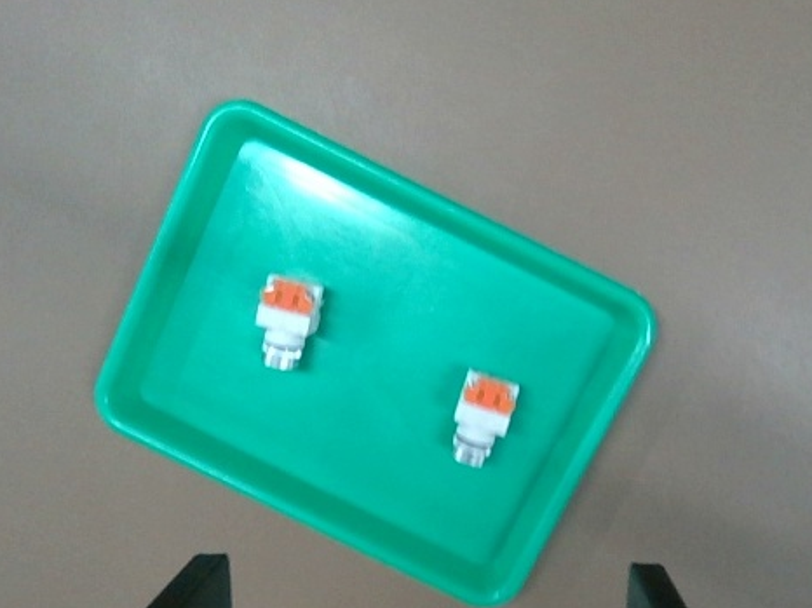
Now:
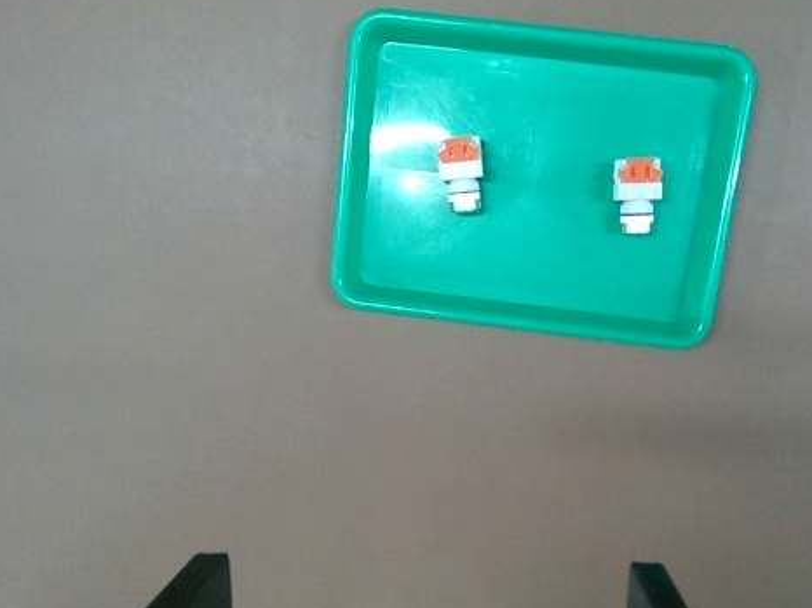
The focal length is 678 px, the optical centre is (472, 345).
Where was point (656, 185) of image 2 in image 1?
[502, 418]
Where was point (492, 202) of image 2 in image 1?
[317, 363]
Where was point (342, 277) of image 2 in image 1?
[109, 390]
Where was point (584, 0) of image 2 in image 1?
[495, 176]
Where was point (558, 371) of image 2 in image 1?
[335, 576]
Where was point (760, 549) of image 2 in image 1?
out of view
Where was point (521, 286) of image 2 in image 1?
[322, 467]
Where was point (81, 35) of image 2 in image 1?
out of view
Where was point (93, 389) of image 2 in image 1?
out of view
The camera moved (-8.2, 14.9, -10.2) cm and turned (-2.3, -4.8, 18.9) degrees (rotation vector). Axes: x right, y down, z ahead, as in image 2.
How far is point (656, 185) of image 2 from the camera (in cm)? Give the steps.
In image 1: (502, 418)
Lens distortion: small
Without the rotation = (502, 418) rotated by (2.3, 4.8, -18.9) degrees = (576, 369)
Disparity in y = 369 − 185 = 184 px
Pixels from centre = 369 − 345 = 24 px
Depth = (focal length × move down − pixels from centre × move ahead) ÷ disparity = (678 × 14.9 − 24 × (-10.2)) ÷ 184 = (10102.2 − (-244.8)) ÷ 184 = 10347 ÷ 184 = 56.2 cm
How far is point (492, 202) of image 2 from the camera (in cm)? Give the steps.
In image 1: (317, 363)
Lens distortion: small
Without the rotation = (317, 363) rotated by (2.3, 4.8, -18.9) degrees = (384, 375)
Disparity in y = 375 − 202 = 173 px
Pixels from centre = 375 − 345 = 30 px
Depth = (focal length × move down − pixels from centre × move ahead) ÷ disparity = (678 × 14.9 − 30 × (-10.2)) ÷ 173 = (10102.2 − (-306)) ÷ 173 = 10408.2 ÷ 173 = 60.2 cm
